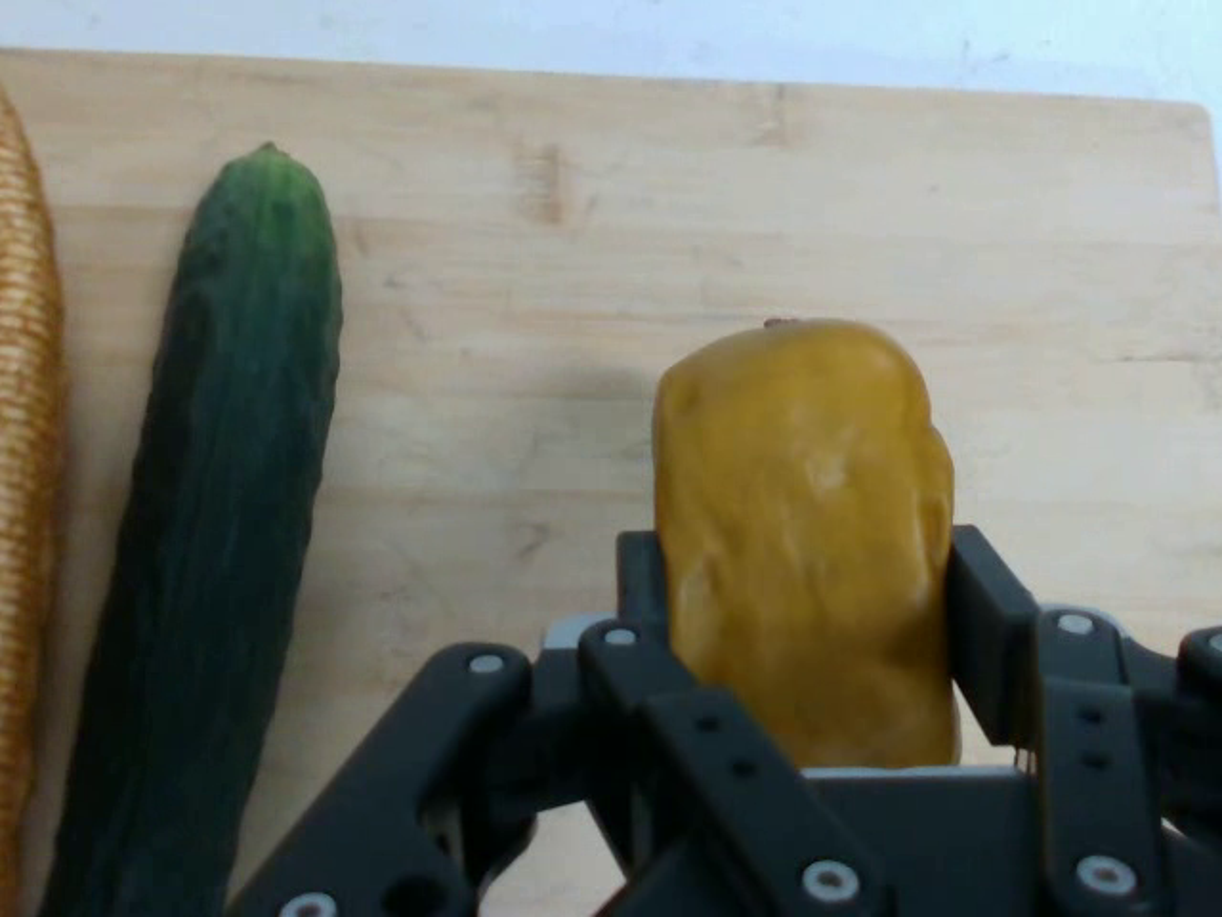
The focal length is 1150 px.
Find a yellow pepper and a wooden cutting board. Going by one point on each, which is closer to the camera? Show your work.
Yellow pepper: at (806, 516), depth ≈ 18.0 cm
Wooden cutting board: at (571, 247), depth ≈ 30.9 cm
Depths: 18.0 < 30.9
Closer to the camera: yellow pepper
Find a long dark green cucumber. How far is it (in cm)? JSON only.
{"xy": [212, 554], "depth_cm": 25.0}
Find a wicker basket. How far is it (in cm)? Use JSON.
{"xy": [18, 478], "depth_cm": 20.8}
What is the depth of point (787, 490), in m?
0.182
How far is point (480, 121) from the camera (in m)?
0.317
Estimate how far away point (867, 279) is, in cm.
31.4
